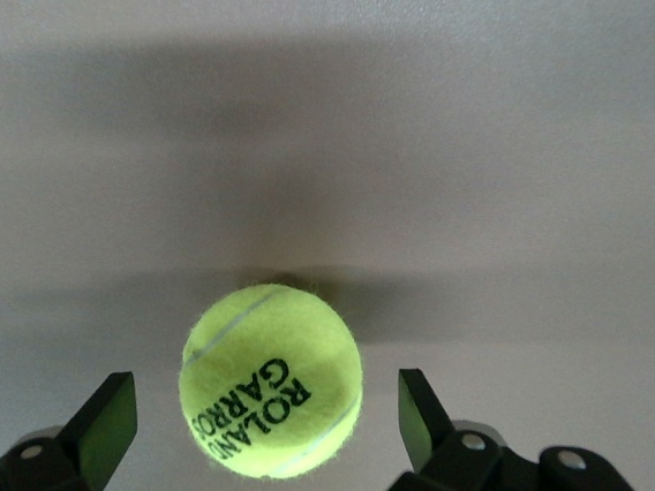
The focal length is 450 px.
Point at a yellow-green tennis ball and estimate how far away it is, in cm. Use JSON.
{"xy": [272, 376], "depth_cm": 14.2}
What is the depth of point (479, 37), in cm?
14.8
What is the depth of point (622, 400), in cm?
20.0
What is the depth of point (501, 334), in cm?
19.1
